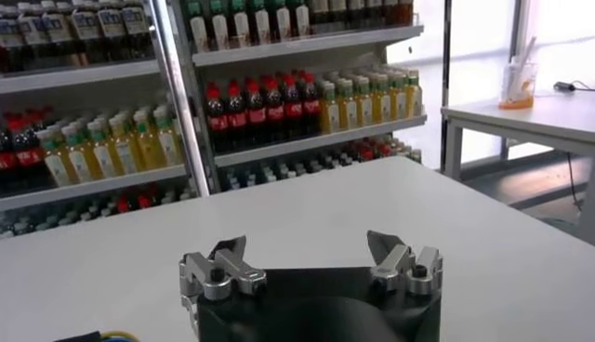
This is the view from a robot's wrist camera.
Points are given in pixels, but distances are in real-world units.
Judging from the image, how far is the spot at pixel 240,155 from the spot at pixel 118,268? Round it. 72 cm
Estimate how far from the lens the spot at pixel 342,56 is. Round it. 148 cm
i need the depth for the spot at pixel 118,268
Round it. 43 cm
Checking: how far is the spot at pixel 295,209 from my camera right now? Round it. 53 cm
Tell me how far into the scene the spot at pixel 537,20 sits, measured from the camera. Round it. 204 cm
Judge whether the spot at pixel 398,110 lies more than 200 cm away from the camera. No
